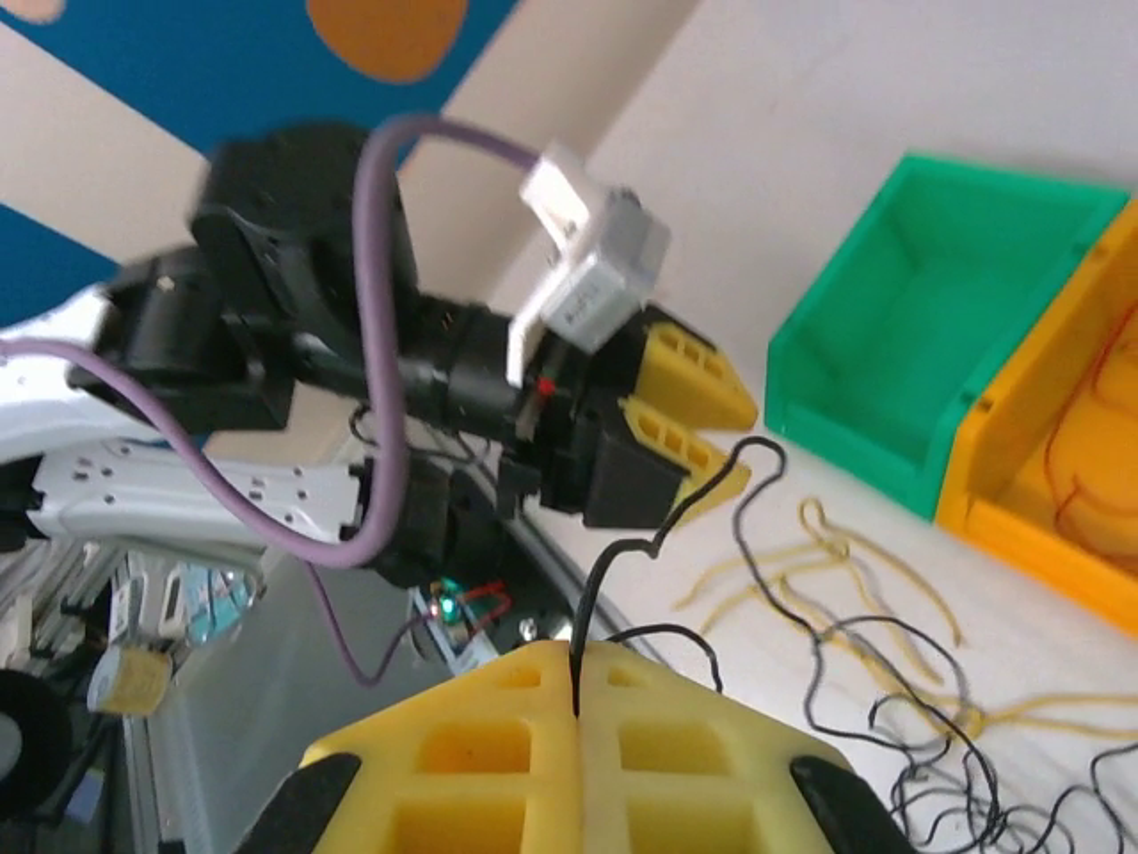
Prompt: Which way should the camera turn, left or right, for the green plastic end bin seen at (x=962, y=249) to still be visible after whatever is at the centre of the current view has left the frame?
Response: right

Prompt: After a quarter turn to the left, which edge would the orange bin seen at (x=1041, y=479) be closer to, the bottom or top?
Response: top

